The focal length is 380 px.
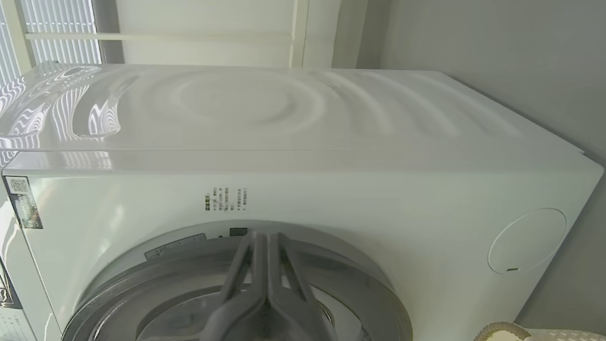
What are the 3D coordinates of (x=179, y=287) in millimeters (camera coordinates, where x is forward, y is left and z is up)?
(416, 145, -136)

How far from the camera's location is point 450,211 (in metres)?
0.478

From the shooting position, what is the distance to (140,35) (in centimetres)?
123.6

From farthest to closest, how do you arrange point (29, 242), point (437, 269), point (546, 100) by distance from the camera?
point (546, 100) > point (437, 269) > point (29, 242)

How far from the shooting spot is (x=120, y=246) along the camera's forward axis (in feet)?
1.353

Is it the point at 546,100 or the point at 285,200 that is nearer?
the point at 285,200

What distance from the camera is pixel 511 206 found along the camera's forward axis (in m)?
0.493

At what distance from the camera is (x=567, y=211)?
0.518 meters

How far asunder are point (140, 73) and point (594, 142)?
2.275 ft

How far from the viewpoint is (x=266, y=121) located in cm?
52.8

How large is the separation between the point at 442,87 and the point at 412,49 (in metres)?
0.270

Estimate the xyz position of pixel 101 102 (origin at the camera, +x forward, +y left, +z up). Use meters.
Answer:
(0.533, 0.297, 0.101)

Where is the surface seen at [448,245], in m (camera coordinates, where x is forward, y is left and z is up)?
(0.504, -0.183, -0.097)

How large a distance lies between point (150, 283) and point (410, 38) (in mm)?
886

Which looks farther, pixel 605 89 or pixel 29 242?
pixel 605 89

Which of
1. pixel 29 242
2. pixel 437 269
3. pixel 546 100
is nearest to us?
pixel 29 242

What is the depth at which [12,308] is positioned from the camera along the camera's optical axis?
1.397ft

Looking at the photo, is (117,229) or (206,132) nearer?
(117,229)

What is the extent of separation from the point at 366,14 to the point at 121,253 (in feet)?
3.170

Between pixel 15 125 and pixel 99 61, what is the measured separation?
36.66 inches

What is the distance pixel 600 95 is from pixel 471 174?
0.226 m

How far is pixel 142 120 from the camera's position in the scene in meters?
0.490

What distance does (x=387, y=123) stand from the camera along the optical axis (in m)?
0.572
